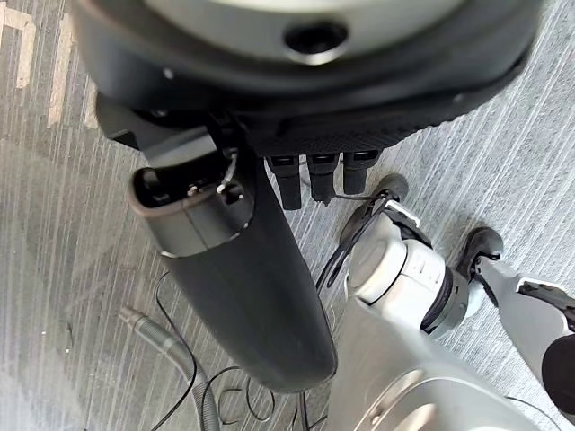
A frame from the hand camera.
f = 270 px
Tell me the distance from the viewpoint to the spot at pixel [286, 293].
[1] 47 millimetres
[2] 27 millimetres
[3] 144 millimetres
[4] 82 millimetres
4
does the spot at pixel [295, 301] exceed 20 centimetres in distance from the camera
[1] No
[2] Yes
1
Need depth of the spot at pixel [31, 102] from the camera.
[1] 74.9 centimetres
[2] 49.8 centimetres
1
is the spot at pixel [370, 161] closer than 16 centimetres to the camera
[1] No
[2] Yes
2
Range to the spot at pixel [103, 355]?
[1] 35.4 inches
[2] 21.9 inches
1
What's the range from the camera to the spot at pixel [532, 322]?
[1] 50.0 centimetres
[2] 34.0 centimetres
2
